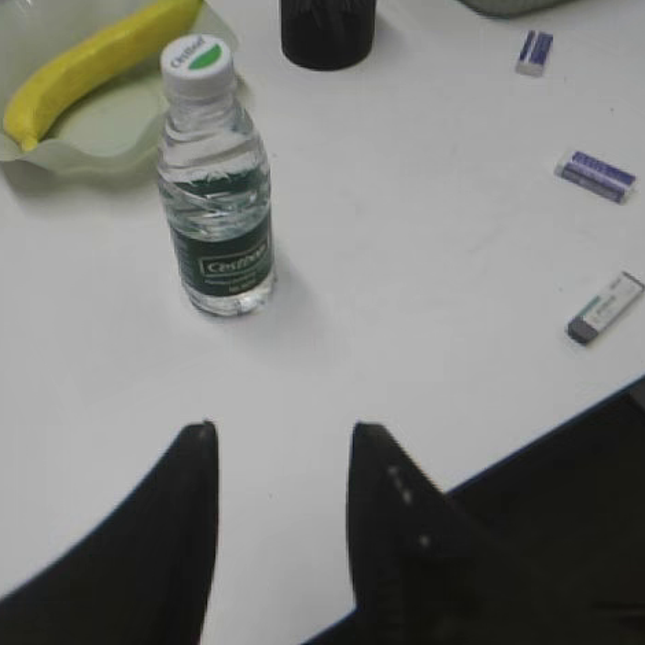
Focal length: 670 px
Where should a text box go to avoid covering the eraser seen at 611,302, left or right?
left
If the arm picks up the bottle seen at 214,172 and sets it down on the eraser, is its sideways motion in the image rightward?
yes
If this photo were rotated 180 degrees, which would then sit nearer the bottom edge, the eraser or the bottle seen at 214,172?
the bottle
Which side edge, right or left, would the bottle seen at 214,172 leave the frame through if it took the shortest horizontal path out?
left
